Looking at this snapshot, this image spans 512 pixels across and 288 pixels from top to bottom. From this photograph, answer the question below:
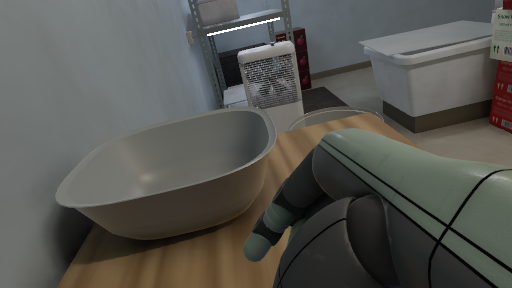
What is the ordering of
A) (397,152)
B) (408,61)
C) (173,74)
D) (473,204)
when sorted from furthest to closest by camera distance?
(408,61), (173,74), (397,152), (473,204)

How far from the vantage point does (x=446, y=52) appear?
1.660 m

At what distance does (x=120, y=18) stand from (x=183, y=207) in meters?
0.720

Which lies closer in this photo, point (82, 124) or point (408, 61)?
point (82, 124)

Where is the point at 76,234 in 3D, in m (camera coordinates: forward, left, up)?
(0.438, 0.273, -0.138)

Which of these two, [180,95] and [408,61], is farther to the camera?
[408,61]

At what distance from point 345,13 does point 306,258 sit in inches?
146.53

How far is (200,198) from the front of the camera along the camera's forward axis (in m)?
0.334

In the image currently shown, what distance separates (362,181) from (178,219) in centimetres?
29.6

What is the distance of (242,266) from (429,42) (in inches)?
80.30

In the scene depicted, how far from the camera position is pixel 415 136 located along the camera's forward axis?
6.321 feet

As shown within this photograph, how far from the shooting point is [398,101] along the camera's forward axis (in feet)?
6.538

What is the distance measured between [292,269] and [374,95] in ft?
9.518

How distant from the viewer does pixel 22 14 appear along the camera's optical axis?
16.99 inches

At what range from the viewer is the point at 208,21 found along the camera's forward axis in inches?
88.05

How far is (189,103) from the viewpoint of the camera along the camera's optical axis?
154.0cm

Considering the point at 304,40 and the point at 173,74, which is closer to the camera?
the point at 173,74

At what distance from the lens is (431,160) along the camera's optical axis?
0.274ft

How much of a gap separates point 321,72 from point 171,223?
3494 mm

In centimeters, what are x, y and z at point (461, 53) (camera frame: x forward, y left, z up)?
(170.7, -122.0, 53.7)

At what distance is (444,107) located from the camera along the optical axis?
73.96 inches

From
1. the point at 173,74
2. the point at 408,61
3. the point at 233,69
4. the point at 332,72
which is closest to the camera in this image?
the point at 173,74

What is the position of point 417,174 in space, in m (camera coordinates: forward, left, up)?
(0.080, -0.045, -0.009)
